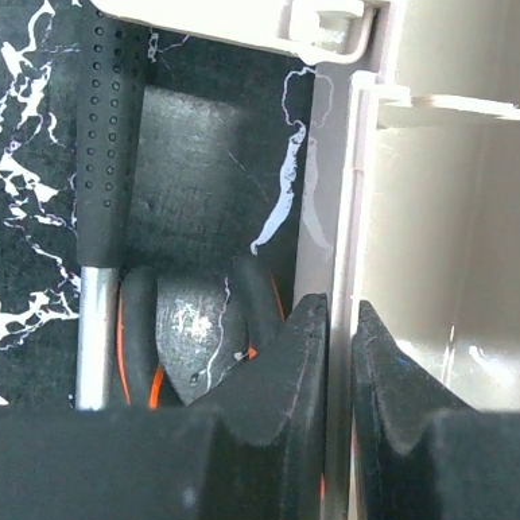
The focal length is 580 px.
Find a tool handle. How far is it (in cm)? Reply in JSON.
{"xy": [112, 46], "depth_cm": 19.2}
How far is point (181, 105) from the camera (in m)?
0.202
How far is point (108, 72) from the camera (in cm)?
19.3
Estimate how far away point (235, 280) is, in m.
0.220
